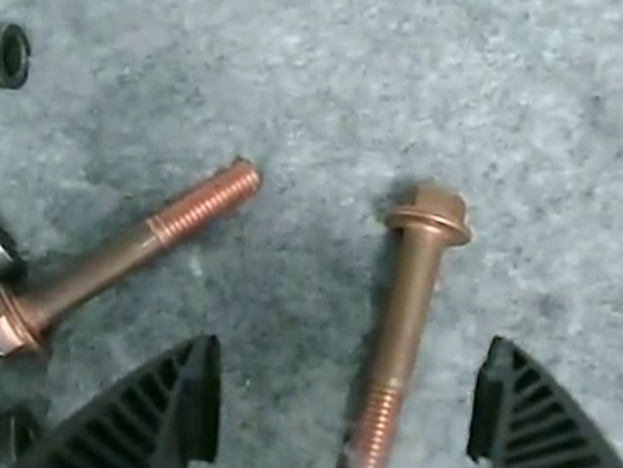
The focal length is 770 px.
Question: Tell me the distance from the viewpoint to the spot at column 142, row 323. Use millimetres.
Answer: 180 millimetres

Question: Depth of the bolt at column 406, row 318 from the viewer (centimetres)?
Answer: 17.0 centimetres

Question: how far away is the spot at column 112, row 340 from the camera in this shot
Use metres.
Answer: 0.180 metres

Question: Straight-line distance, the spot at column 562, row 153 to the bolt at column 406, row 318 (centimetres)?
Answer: 5.8 centimetres

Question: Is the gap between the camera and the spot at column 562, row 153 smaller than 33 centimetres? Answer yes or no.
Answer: yes

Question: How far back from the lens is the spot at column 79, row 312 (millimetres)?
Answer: 182 millimetres

